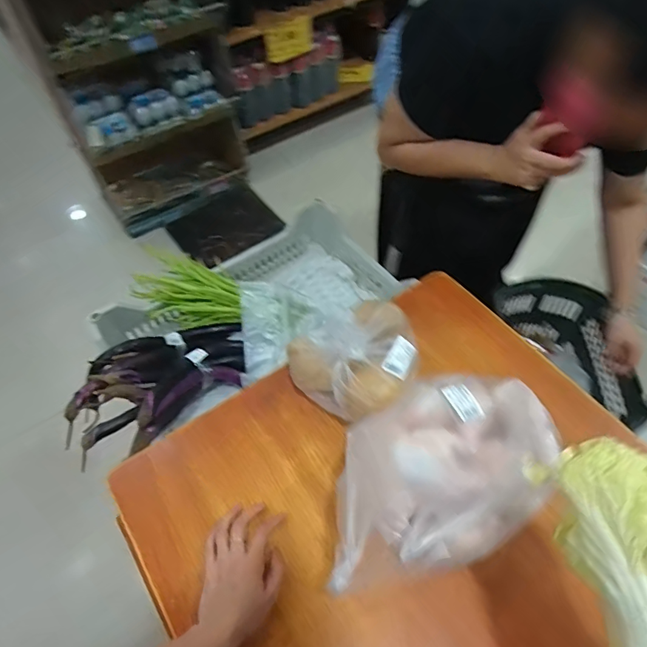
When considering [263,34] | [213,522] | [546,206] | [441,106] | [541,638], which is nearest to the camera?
[541,638]

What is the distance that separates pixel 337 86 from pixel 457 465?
2359mm

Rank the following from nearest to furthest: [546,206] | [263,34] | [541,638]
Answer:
1. [541,638]
2. [546,206]
3. [263,34]

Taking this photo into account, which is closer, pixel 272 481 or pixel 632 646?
pixel 632 646

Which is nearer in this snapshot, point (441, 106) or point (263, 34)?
point (441, 106)

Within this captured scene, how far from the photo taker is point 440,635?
500mm

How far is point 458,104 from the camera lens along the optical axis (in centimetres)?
80.5

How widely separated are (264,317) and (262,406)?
0.939 feet

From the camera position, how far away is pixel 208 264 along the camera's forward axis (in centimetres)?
97.6

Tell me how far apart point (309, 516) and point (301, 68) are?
2210 mm

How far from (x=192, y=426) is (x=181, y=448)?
3.3 cm

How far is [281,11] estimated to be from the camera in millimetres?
2071

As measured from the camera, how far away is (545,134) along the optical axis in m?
0.688

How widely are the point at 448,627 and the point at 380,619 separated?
0.071 metres

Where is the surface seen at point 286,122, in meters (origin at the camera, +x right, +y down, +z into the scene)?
(-0.180, -0.981, 2.367)

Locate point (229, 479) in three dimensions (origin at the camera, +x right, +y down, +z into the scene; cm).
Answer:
(-12.1, 20.2, 61.6)

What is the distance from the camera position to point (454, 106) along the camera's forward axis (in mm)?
808

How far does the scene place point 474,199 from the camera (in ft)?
3.517

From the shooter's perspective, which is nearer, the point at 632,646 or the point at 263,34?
the point at 632,646

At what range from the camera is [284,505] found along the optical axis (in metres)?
0.601

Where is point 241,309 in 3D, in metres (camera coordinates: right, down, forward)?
(-0.159, -0.027, 0.931)

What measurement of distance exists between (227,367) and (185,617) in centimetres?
43.6

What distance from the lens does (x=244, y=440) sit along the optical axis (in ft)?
2.099
